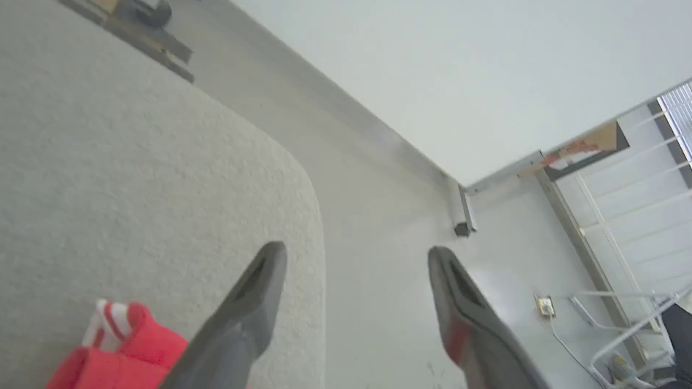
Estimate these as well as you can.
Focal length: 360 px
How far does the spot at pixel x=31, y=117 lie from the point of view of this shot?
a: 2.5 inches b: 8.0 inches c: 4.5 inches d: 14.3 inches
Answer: b
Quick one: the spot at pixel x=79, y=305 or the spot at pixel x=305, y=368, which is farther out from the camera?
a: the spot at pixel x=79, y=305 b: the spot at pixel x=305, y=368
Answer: b
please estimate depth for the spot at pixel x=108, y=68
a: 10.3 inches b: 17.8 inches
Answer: a
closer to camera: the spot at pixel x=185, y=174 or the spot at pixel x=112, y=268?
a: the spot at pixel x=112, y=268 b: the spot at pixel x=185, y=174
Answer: a
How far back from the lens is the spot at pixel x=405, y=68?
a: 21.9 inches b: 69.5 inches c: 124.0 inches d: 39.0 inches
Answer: d
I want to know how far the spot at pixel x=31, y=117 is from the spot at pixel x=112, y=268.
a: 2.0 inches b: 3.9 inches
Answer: b
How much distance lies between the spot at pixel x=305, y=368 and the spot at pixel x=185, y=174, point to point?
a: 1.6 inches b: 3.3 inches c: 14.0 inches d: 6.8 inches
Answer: d
